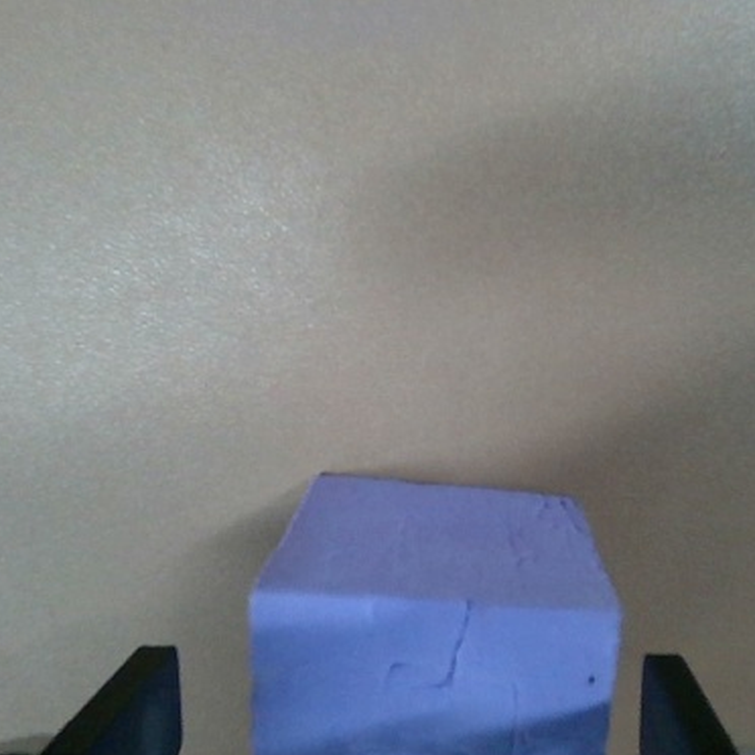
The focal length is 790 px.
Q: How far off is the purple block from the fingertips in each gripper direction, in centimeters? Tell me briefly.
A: 1 cm right, 3 cm up and 3 cm back from the fingertips.
